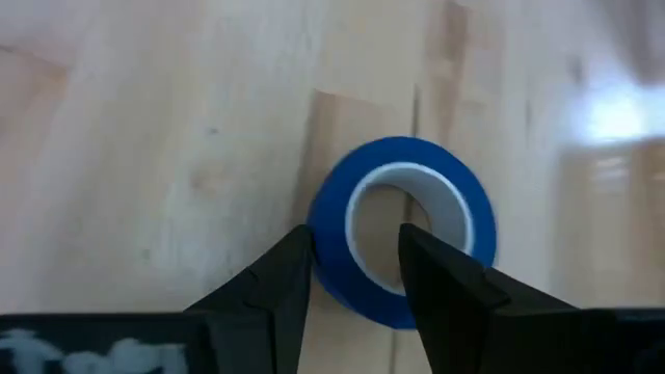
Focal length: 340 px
* **the blue tape roll located at (331,223) depth value:** 10.7 centimeters
* **the spot at pixel (404,176) depth (from camera):** 12.3 centimeters
* **3D distance between the blue tape roll located at (331,223) and the spot at pixel (512,244):** 8.2 centimeters
